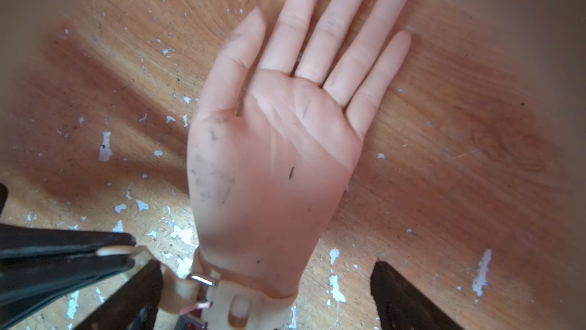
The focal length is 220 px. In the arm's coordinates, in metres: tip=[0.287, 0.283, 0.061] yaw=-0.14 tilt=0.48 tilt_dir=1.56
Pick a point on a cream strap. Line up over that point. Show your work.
Cream strap: at (240, 313)
Spot straight below the gripper: (272, 261)
Error right in the picture ≈ -0.014 m
Error up in the picture ≈ -0.019 m
Picture right, in the arm's axes = (cos(yaw), sin(yaw)) = (cos(-0.14), sin(-0.14)) = (0.990, -0.140)
Picture up, in the arm's axes = (-sin(yaw), cos(yaw)) = (0.140, 0.990)
Move = error right × picture right + error up × picture up = -0.014 × (0.990, -0.140) + (-0.019) × (0.140, 0.990) = (-0.017, -0.017) m
Goal = tip + move = (0.287, 0.283) + (-0.017, -0.017) = (0.270, 0.266) m
Length of the move = √((-0.017)² + (-0.017)²) = 0.024 m
Lined up to begin with (within 0.02 m)? 0.024 ≥ 0.02, so no
